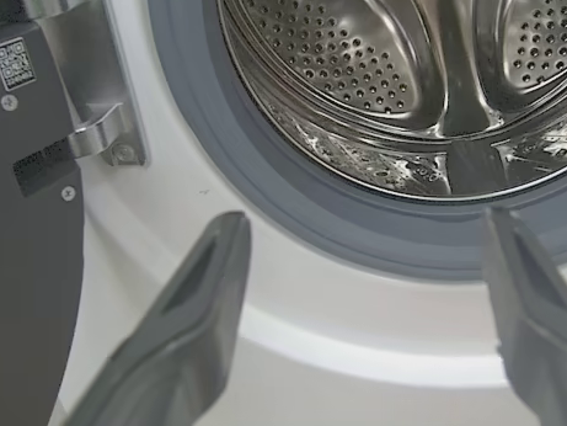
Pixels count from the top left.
Depth to the drum at (x=454, y=0), please. (in mm)
661
How far from point (x=401, y=384) is the drum at (x=454, y=0) in mm?
441
Who's farther from the camera here, point (x=413, y=79) or point (x=102, y=198)?
point (x=413, y=79)
Depth check: which is nearer the camera, point (x=271, y=156) or point (x=390, y=110)?
point (x=271, y=156)
Is point (x=401, y=384) nearer the camera than point (x=535, y=94), or is it the reverse?
point (x=401, y=384)
Point (x=234, y=126) — depth in mm?
368
Estimate the true distance between point (x=271, y=156) and point (x=390, y=110). (in mm)
402
